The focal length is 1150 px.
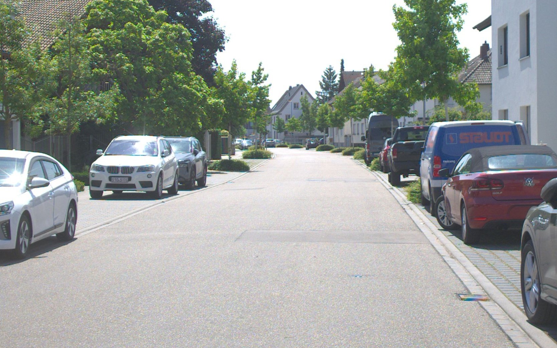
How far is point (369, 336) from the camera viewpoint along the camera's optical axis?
30.7ft

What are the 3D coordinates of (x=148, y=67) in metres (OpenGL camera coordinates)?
(-5.57, 4.55, -49.14)

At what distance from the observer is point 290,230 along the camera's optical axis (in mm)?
19372

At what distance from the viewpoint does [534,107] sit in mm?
35837

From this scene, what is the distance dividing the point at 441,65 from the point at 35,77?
1242cm

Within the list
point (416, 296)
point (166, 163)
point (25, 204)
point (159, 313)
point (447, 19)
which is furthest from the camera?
point (166, 163)

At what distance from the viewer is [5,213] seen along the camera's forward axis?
15161mm

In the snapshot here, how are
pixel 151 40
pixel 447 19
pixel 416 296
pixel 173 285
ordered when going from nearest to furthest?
pixel 416 296, pixel 173 285, pixel 447 19, pixel 151 40

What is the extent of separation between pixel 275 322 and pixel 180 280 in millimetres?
3112

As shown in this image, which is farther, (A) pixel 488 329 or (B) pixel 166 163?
(B) pixel 166 163

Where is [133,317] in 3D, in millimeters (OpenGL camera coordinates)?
(-1309, -1287, -10388)

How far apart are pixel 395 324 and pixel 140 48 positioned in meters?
40.4

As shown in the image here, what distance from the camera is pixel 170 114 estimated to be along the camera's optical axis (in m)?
48.6

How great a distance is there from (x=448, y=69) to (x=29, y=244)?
15.5m

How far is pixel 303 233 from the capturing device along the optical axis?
18877 mm

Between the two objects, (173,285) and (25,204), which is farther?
(25,204)

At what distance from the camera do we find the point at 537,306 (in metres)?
9.75

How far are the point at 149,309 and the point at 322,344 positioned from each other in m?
2.46

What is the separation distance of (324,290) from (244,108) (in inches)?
1824

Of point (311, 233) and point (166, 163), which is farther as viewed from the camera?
point (166, 163)

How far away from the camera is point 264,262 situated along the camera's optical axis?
1472 centimetres

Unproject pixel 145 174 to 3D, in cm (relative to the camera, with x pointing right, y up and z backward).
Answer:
(-345, -1, -2978)

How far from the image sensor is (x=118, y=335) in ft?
30.9
